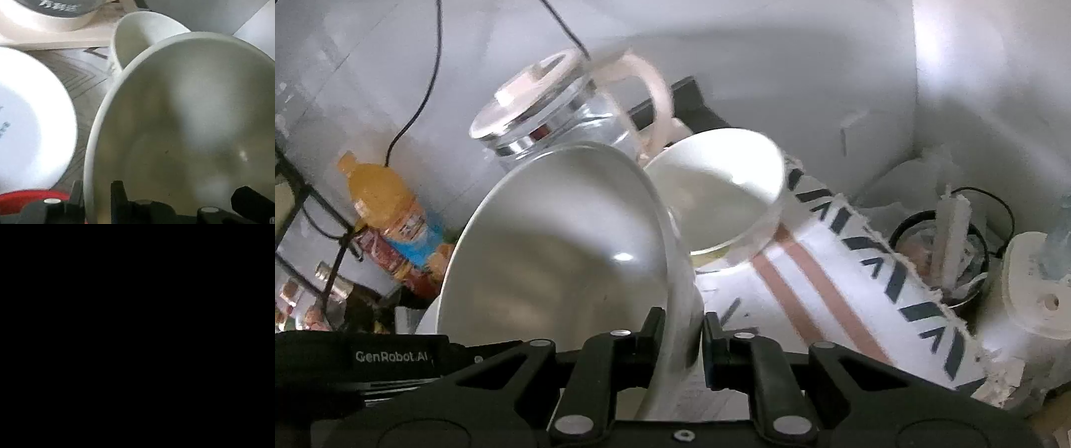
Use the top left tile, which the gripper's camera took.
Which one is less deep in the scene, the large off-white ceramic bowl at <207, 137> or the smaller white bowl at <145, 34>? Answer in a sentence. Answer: I'd say the large off-white ceramic bowl.
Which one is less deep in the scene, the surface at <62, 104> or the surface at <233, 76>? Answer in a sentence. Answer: I'd say the surface at <233, 76>.
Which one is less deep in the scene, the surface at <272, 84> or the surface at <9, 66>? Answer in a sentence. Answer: I'd say the surface at <272, 84>.
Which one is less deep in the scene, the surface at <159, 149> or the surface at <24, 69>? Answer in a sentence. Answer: I'd say the surface at <159, 149>.
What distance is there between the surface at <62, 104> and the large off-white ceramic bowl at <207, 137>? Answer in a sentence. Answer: It's about 16.0 cm.
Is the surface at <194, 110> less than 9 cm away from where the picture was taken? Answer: nope
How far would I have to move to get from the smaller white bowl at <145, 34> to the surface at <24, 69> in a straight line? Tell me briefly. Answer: Straight line: 16.4 cm.
